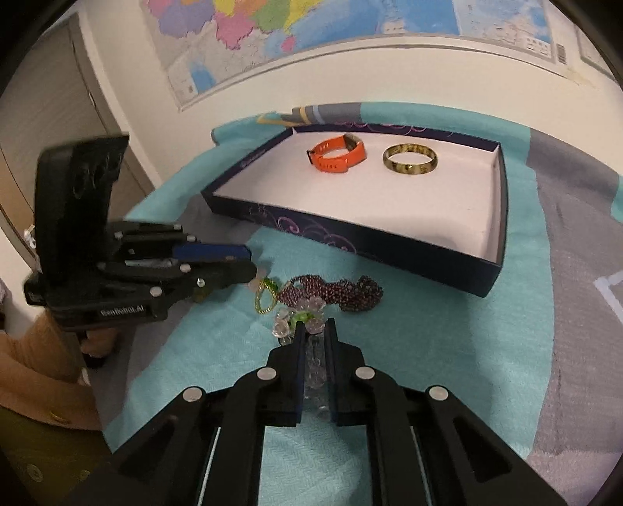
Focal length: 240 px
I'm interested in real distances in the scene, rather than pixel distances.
Quick check: how far is the spot at pixel (351, 153) from the spot at pixel (407, 248)?
153 mm
Find which of the spot at pixel (130, 392) and the spot at pixel (404, 100) lies farther from the camera.
The spot at pixel (404, 100)
Which is the far one, the spot at pixel (186, 101) or the spot at pixel (407, 248)?
The spot at pixel (186, 101)
Is distance camera to the spot at pixel (373, 234) smaller than 280 mm?
Yes
How far away from the viewer does the spot at pixel (296, 176) sit?
268 mm
